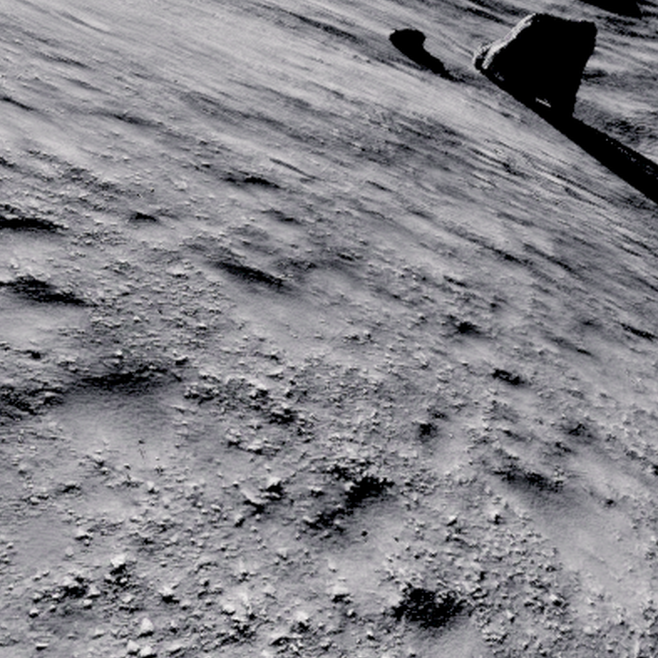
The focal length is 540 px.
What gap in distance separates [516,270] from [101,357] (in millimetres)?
8982

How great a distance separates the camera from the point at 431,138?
18.2 meters

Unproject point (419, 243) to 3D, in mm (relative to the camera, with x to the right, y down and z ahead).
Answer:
(1690, -1599, 9903)

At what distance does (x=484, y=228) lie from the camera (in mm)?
12580

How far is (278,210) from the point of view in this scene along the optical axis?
8.37m

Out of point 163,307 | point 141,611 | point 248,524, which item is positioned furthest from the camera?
point 163,307

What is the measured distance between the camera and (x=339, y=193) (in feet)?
33.3

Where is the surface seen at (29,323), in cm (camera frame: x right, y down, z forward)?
(-244, -5, 442)

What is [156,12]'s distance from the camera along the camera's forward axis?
58.1 ft

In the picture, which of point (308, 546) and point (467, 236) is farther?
point (467, 236)

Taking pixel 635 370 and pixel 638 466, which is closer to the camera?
pixel 638 466

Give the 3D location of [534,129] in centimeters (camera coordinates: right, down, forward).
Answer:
(1227, -1188, 3136)

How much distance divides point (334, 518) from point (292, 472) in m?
0.50

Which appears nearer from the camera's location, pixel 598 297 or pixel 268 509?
pixel 268 509

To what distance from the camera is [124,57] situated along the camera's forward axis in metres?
11.3

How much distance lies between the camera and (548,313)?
1013cm

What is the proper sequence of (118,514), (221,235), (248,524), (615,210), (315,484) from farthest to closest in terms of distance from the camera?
(615,210) → (221,235) → (315,484) → (248,524) → (118,514)

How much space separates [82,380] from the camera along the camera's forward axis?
4250 mm

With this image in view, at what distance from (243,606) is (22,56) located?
9281 millimetres

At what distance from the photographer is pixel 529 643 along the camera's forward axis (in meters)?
4.35

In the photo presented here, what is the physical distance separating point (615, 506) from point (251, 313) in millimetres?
4893

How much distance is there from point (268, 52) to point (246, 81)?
5634 millimetres

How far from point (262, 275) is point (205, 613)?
13.6ft
